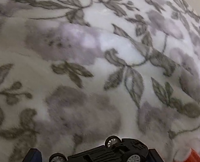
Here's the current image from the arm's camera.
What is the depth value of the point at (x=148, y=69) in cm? 18.5 cm.
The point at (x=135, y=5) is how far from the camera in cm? 23.1 cm.
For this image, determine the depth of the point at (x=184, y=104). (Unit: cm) 18.7 cm.
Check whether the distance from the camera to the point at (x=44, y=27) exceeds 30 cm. No.
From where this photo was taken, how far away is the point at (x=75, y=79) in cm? 15.2 cm.
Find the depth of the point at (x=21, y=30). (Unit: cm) 14.7 cm.
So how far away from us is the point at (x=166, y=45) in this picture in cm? 21.8 cm.
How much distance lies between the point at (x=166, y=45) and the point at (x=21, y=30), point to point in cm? 17.6 cm.
